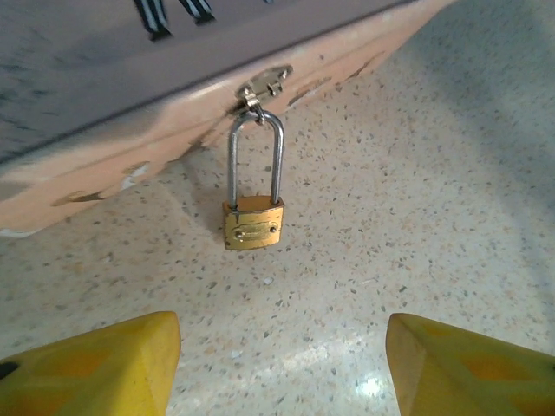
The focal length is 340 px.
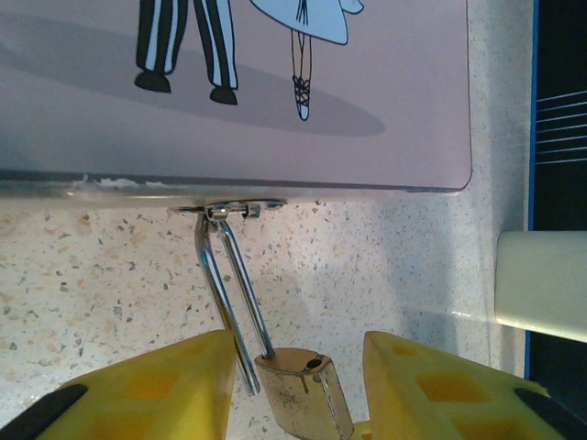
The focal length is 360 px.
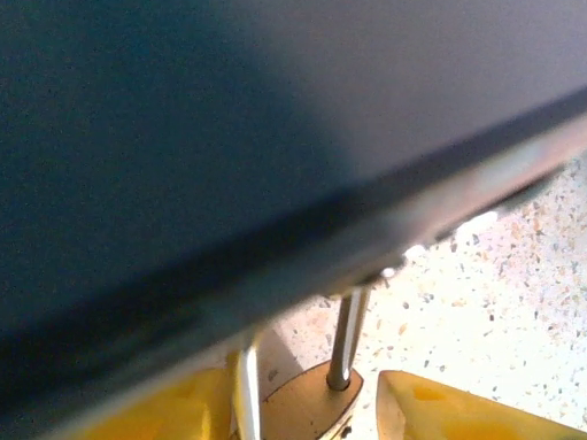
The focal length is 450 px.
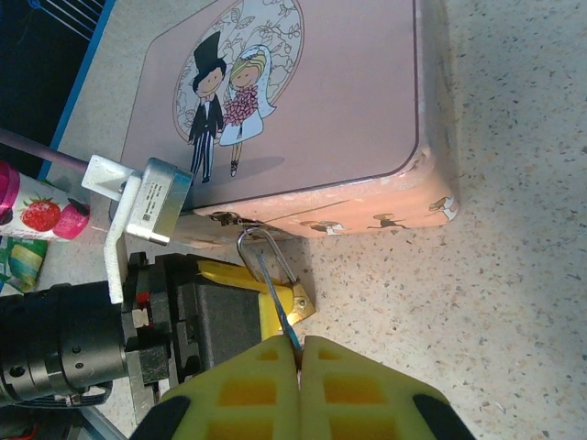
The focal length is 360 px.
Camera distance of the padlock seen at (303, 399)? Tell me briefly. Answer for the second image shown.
Close to 10.6 cm.
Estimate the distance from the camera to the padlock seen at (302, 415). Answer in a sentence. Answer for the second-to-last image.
That's 9.3 cm.
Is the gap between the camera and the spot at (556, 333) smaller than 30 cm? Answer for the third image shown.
Yes
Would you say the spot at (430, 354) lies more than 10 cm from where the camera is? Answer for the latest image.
Yes
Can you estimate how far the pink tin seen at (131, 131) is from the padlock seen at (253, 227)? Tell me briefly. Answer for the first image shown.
Best guess: 7.9 cm.
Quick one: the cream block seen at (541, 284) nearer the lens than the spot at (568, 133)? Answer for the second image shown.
Yes
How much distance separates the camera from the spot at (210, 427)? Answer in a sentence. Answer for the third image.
I'd estimate 7.2 cm.
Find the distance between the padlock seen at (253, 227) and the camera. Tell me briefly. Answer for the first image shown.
Somewhere near 16.5 cm.
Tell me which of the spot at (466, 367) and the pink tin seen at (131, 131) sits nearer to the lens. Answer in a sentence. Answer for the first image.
The spot at (466, 367) is closer to the camera.
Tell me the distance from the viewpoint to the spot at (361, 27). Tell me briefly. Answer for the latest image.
Estimated at 18.4 cm.
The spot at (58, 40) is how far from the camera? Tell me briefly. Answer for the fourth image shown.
Roughly 65.4 cm.
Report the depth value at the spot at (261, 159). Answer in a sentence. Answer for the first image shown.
That's 19.2 cm.
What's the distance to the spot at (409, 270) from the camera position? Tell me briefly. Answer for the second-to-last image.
12.7 cm from the camera.
